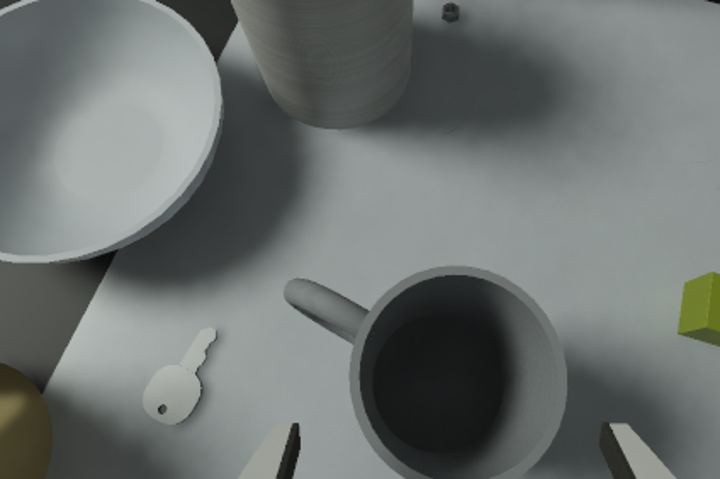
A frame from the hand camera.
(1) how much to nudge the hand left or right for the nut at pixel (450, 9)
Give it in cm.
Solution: 1.5 cm right.
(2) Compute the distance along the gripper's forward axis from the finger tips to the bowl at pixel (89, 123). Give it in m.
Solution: 0.178 m.
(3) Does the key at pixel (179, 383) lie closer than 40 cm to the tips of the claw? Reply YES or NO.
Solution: YES.
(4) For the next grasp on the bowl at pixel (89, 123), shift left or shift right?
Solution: Left.
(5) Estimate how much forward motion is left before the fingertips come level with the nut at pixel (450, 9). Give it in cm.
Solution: 23.0 cm.
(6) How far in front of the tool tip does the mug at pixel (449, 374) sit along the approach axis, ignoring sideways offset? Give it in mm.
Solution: 103 mm.
